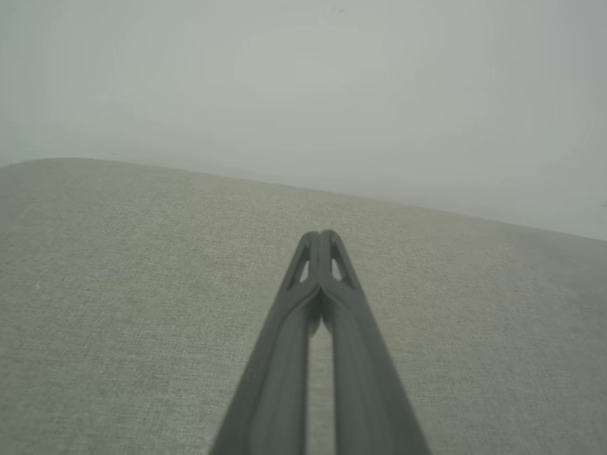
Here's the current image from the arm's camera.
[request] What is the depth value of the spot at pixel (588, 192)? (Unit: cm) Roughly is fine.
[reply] ~65 centimetres
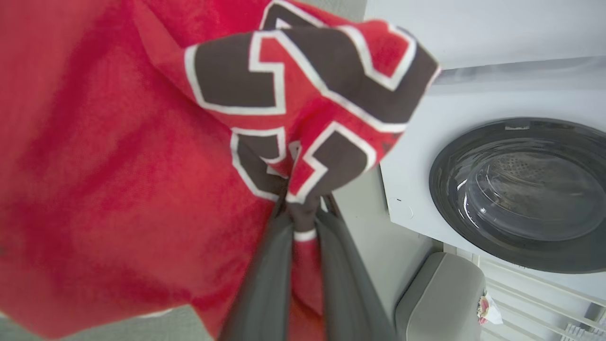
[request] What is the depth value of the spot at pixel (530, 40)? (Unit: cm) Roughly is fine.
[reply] ~41 centimetres
